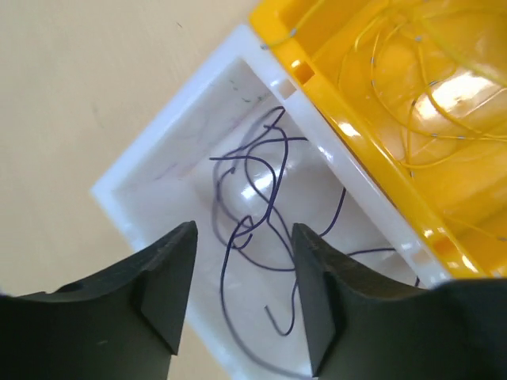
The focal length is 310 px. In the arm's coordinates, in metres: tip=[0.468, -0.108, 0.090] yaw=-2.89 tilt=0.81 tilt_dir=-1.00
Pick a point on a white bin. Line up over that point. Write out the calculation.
White bin: at (150, 178)
Going straight down, the gripper lands at: (281, 202)
Gap right in the image ~ -0.073 m
Gap up in the image ~ 0.020 m
Image right, in the arm's axes = (cos(yaw), sin(yaw)) = (cos(-2.89), sin(-2.89)) = (-0.969, -0.249)
Image up, in the arm's axes = (-sin(yaw), cos(yaw)) = (0.249, -0.969)
Move = gap right * image right + gap up * image up = -0.073 * (-0.969, -0.249) + 0.020 * (0.249, -0.969) = (0.076, -0.001) m
Target = tip + move = (0.468, -0.108) + (0.076, -0.001) = (0.544, -0.109) m
Length of the move = sqrt(0.076**2 + (-0.001)**2) = 0.076 m
Lined up before the move (within 0.02 m)? 0.076 >= 0.02, so no
